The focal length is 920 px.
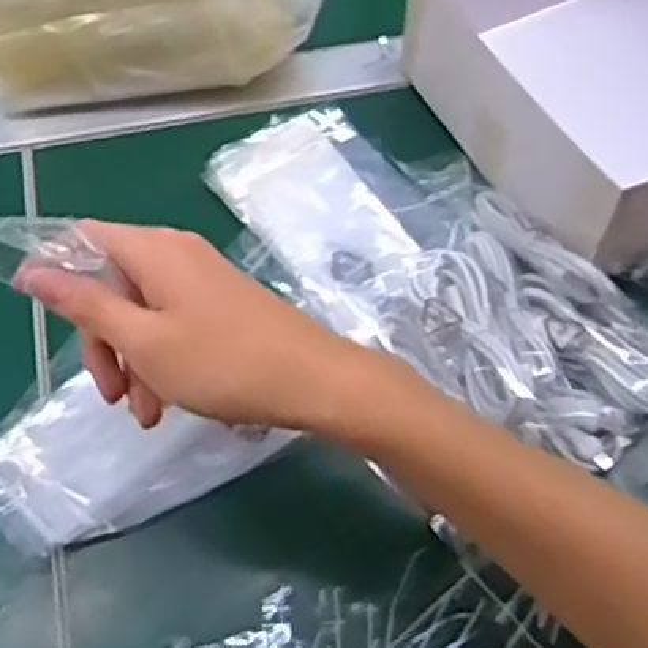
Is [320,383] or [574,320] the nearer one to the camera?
[320,383]

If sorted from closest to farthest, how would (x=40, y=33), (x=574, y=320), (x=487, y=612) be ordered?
(x=487, y=612) → (x=574, y=320) → (x=40, y=33)

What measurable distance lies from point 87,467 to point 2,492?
0.041 m

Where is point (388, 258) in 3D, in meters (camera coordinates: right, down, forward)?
(0.036, -0.037, 0.506)

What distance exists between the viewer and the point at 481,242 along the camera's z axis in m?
0.489

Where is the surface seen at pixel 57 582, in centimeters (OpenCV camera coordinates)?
(-12.4, 12.0, 44.2)

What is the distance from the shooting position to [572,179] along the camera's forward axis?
46.2 cm

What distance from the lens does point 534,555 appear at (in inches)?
14.09

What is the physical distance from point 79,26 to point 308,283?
209 mm

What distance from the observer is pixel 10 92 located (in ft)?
1.810

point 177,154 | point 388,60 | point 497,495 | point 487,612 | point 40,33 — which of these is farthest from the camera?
point 177,154

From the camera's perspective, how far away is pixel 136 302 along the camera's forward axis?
0.373 metres

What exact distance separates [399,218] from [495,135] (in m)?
0.073

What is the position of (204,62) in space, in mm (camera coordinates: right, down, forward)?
(-73, -160, 554)

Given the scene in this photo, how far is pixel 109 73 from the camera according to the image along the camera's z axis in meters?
0.556

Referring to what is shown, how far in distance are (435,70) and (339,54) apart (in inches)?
4.17

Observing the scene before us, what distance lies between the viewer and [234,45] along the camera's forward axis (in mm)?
540

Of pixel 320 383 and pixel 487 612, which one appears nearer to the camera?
pixel 320 383

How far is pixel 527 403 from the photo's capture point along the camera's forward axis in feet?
1.401

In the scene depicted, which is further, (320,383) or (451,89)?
(451,89)

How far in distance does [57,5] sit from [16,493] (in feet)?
0.882

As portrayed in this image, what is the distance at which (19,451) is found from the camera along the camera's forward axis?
0.471 metres

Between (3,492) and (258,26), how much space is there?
0.289 meters
